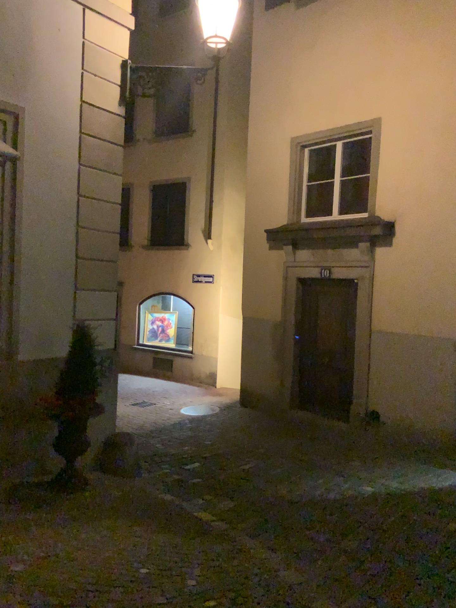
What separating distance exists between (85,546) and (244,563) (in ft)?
3.53

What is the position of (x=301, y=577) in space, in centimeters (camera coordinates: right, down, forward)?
(49, 183, 330)

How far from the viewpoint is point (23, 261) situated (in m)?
4.70

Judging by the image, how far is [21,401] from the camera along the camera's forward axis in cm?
456

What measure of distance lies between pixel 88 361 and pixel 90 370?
89 millimetres

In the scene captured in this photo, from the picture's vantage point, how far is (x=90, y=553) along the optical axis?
329 centimetres

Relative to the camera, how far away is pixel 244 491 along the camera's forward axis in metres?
4.86

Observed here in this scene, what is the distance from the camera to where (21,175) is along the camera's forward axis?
4.62 metres

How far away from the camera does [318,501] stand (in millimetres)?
4680

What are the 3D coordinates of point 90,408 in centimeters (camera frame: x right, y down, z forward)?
(-124, 101, 460)

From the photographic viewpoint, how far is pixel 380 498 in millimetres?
4742

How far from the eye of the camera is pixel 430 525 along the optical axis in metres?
4.15

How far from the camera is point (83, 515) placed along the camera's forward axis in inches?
153

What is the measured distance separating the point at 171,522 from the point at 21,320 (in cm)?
228

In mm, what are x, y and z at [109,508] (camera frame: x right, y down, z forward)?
(-960, 1718, 4121)
